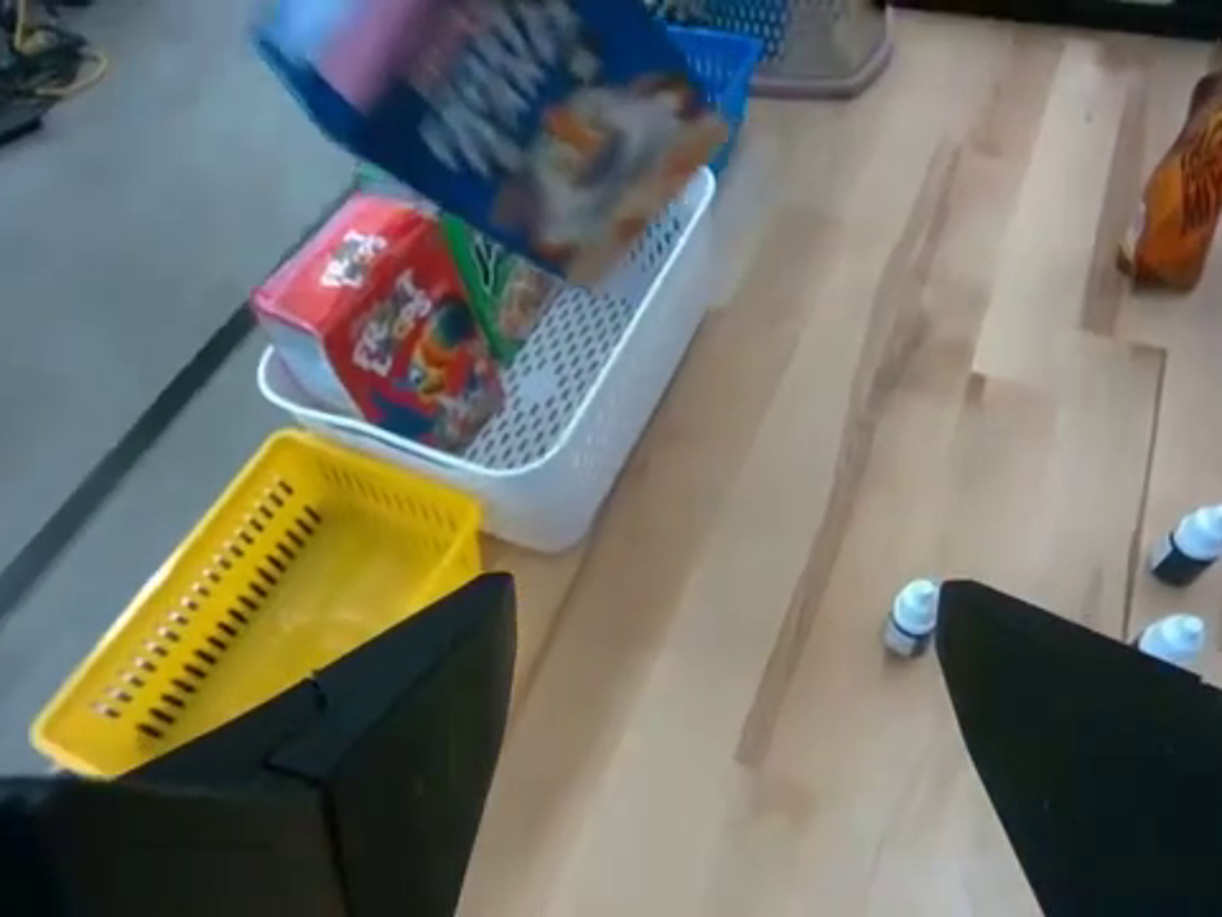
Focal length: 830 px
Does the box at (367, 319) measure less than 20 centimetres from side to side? Yep.
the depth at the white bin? Judging by eye, the white bin is 35.1 centimetres from the camera.
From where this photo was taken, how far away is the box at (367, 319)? From the viewpoint of this photo, the box at (367, 319) is 32.2 centimetres away.
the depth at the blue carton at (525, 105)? The estimated depth of the blue carton at (525, 105) from the camera is 21.6 centimetres.
